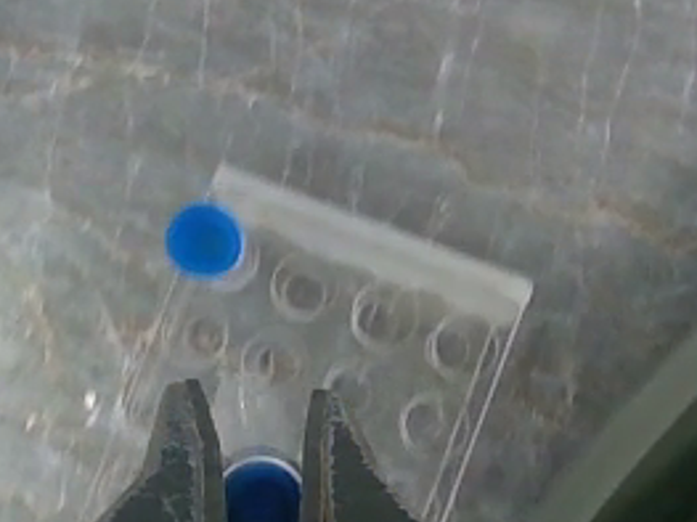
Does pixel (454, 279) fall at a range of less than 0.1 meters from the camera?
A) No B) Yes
A
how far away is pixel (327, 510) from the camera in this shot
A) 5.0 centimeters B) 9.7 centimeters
B
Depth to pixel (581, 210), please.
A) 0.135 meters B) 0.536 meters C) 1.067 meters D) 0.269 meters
D
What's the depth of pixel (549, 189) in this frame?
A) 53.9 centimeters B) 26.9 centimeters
B
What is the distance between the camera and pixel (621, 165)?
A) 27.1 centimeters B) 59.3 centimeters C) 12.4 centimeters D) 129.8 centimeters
A
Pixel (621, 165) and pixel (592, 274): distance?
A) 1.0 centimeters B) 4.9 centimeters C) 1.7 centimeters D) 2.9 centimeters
D
